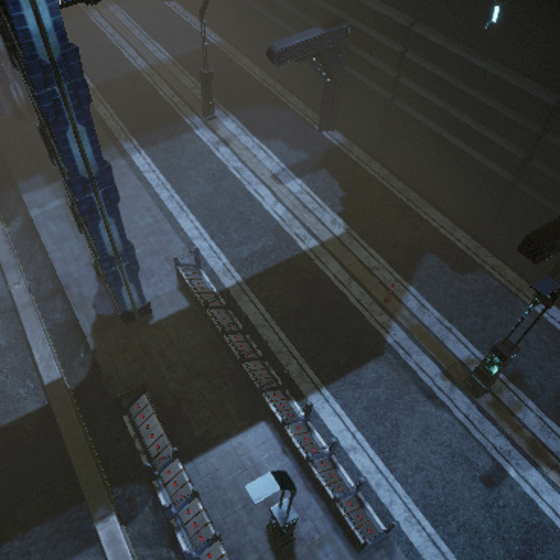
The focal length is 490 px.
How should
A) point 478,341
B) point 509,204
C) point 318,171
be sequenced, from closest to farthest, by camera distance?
point 478,341 → point 509,204 → point 318,171

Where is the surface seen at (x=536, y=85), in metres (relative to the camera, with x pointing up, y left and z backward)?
(5.70, -7.38, -15.95)

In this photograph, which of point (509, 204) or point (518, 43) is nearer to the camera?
point (518, 43)

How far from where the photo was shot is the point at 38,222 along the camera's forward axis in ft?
65.0

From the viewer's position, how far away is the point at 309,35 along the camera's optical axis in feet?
65.2

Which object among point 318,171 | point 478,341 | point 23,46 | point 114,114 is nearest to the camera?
point 23,46

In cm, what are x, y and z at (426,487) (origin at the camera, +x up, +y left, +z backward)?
(-580, -395, -1416)

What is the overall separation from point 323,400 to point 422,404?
9.79ft

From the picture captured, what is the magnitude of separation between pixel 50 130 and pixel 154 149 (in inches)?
473

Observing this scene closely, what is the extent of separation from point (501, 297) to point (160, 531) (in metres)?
13.8

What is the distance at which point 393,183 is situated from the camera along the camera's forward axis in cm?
2210

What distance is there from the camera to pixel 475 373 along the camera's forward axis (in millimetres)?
15530

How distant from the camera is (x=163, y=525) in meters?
13.3

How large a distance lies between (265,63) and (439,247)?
48.7 ft

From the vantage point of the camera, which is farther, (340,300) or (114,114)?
(114,114)

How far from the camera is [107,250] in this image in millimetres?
13917

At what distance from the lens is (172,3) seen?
32982mm

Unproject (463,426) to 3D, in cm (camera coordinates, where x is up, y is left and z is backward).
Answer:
(-439, -529, -1537)

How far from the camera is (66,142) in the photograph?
10.9 m

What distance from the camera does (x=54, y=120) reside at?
1041 cm

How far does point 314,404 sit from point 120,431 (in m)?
6.21

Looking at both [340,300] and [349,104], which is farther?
[349,104]

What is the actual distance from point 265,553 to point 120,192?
1555 cm
